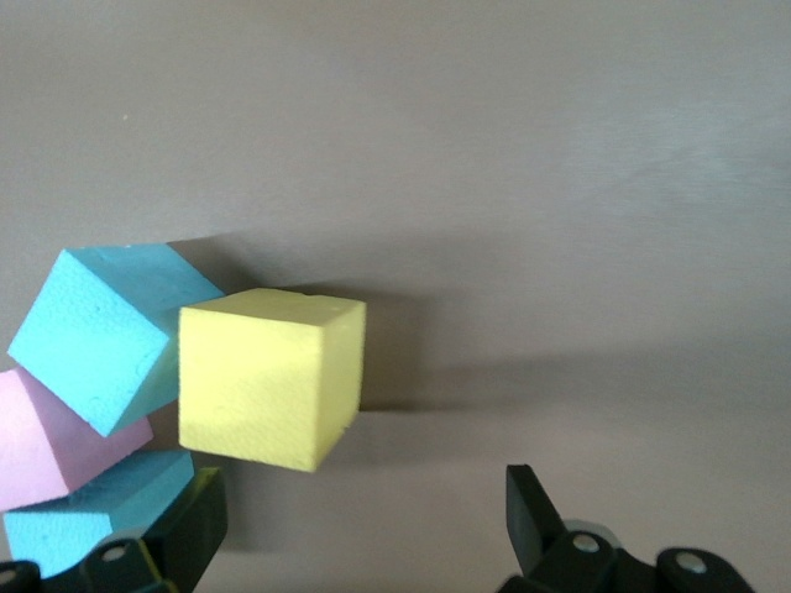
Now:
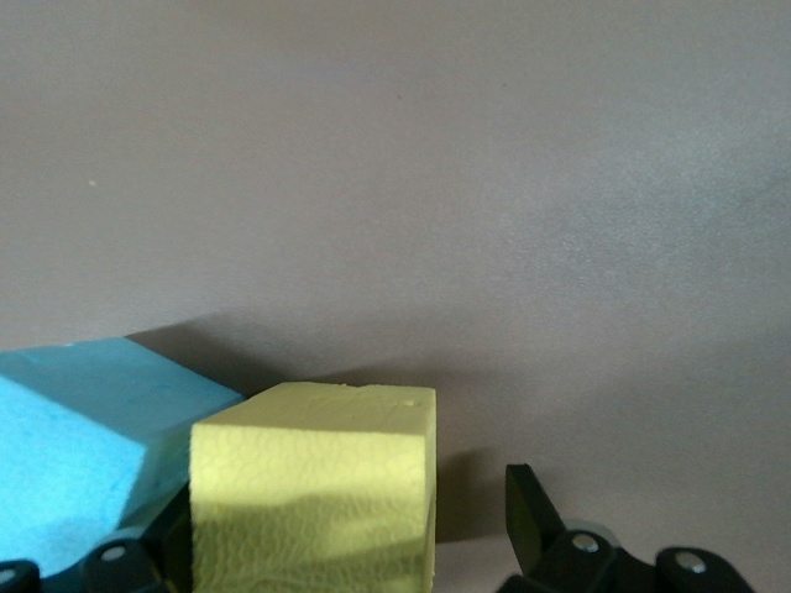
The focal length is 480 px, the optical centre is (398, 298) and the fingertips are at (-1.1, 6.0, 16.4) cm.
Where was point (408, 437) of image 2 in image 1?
[312, 326]
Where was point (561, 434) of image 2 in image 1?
[483, 349]
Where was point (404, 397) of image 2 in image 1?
[335, 304]
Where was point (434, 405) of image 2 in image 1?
[359, 313]
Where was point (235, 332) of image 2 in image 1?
[244, 249]
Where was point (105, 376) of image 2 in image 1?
[150, 277]
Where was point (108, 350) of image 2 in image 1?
[153, 254]
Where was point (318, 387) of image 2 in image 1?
[280, 293]
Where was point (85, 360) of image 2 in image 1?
[138, 261]
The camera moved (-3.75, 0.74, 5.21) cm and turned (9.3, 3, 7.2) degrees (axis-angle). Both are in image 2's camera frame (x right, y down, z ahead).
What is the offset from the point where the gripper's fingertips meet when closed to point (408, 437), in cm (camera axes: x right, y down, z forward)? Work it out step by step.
In image 1: (312, 326)
Lens distortion: small
Without the rotation = (312, 326) rotated by (-9.3, -3, -7.2) degrees = (293, 419)
Parallax in x = 293 − 408 = -115 px
Pixels from centre = 293 − 398 = -105 px
Depth = (focal length × move right − pixels from centre × move ahead) ÷ parallax = (480 × (-3.75) − (-105) × 5.21) ÷ (-115) = (-1800 − (-547.05)) ÷ (-115) = -1252.95 ÷ (-115) = 10.9 cm
Right of the camera = (x − centre x) × depth ÷ focal length = (408 − 398) × 10.9 ÷ 480 = 0.2 cm
Down from the camera = (y − centre y) × depth ÷ focal length = (437 − 298) × 10.9 ÷ 480 = 3.2 cm
From the fingertips = (right, down, depth) − fingertips = (0.2, 3.2, 10.9) − (-1.1, 6.0, 16.4) = (1.3, -2.8, -5.5) cm
Would closing now pinch that exact spot? no
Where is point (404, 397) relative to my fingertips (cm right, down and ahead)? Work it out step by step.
In image 1: (335, 304)
Lens distortion: small
Without the rotation = (335, 304) rotated by (-9.3, -3, -7.2) degrees = (314, 393)
Parallax in x = 314 − 404 = -90 px
Pixels from centre = 314 − 398 = -84 px
Depth = (focal length × move right − pixels from centre × move ahead) ÷ parallax = (480 × (-3.75) − (-84) × 5.21) ÷ (-90) = (-1800 − (-437.64)) ÷ (-90) = -1362.36 ÷ (-90) = 15.1 cm
Right of the camera = (x − centre x) × depth ÷ focal length = (404 − 398) × 15.1 ÷ 480 = 0.2 cm
Down from the camera = (y − centre y) × depth ÷ focal length = (397 − 298) × 15.1 ÷ 480 = 3.1 cm
From the fingertips = (right, down, depth) − fingertips = (0.2, 3.1, 15.1) − (-1.1, 6.0, 16.4) = (1.3, -2.9, -1.3) cm
Would closing now pinch that exact spot? no
